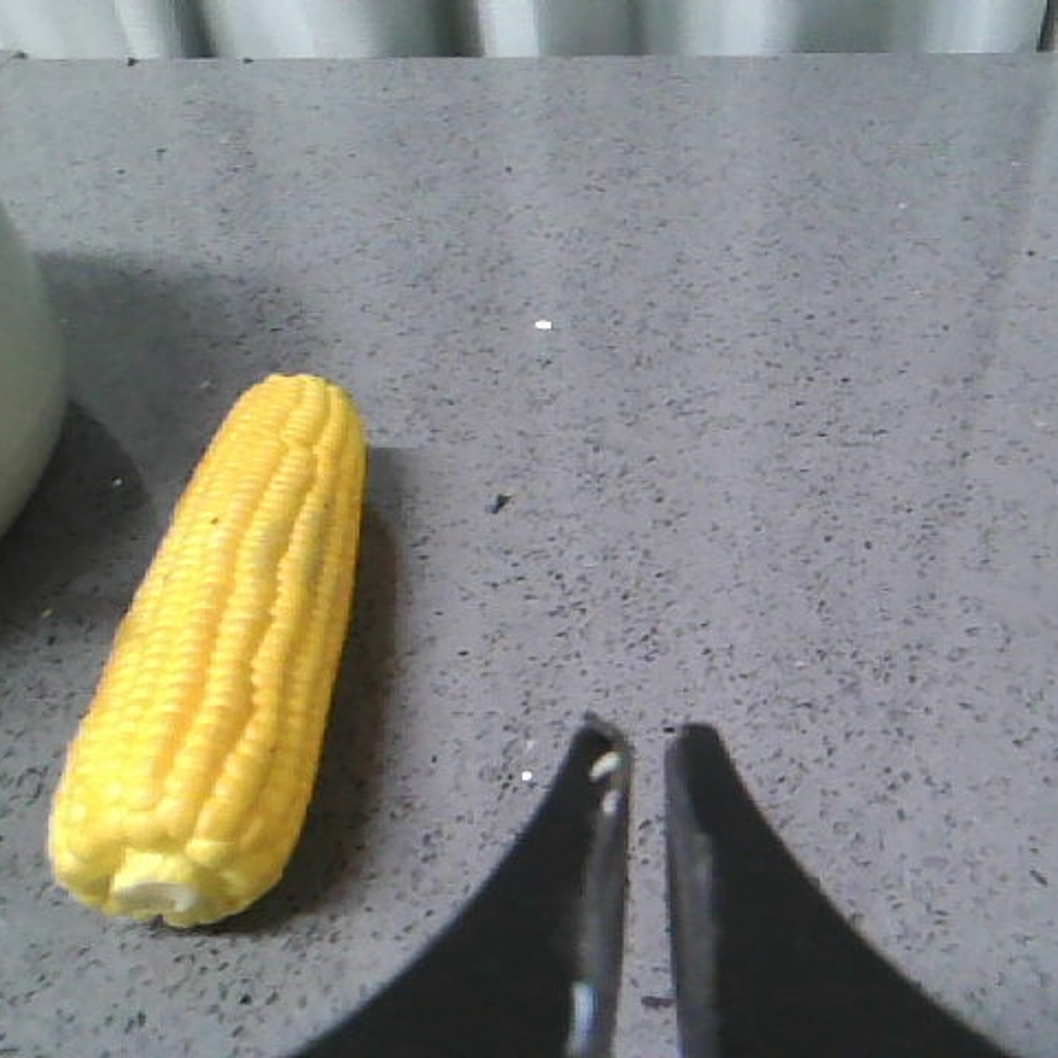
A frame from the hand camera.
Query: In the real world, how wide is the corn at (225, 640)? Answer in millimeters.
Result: My estimate is 48 millimeters.
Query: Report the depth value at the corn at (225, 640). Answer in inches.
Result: Close to 9.3 inches.
